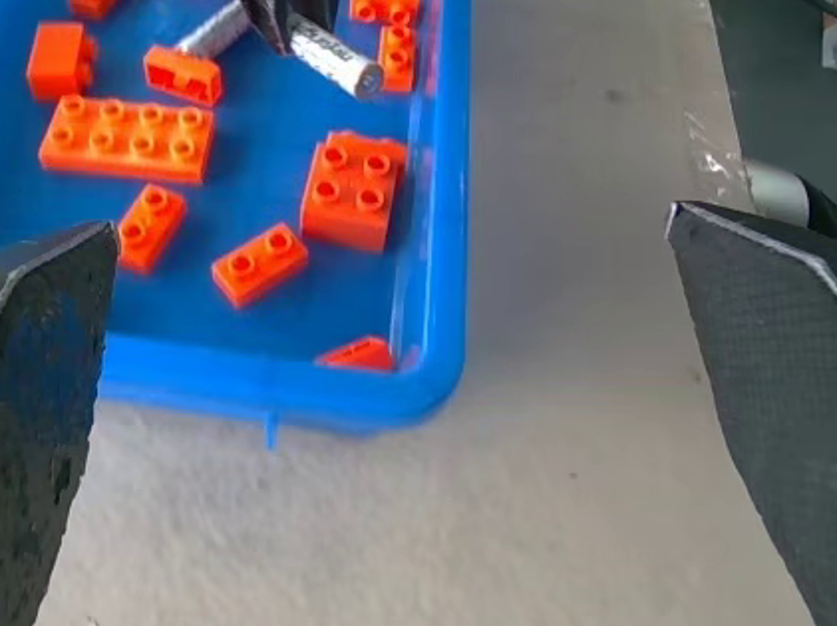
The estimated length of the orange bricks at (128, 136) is 5.9 centimeters.
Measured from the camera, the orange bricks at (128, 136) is 28.6 centimeters away.
